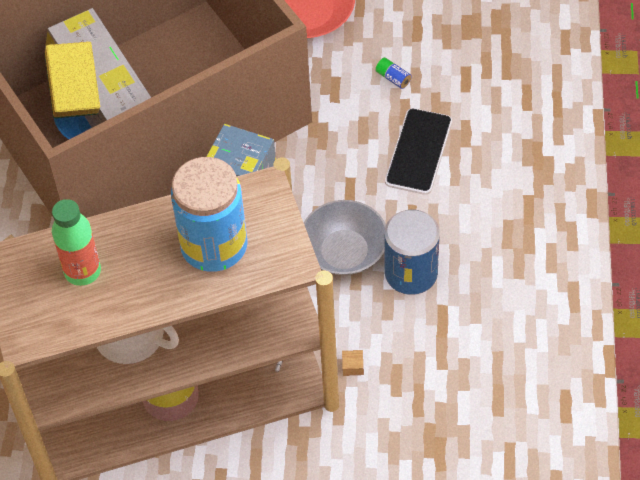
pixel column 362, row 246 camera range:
2.43 m
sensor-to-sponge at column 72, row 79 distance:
2.40 m
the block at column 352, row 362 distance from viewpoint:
2.31 m
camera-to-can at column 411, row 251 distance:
2.29 m
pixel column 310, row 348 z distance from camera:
2.15 m
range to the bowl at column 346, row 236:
2.44 m
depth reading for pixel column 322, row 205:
2.43 m
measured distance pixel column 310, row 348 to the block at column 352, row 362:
0.17 m
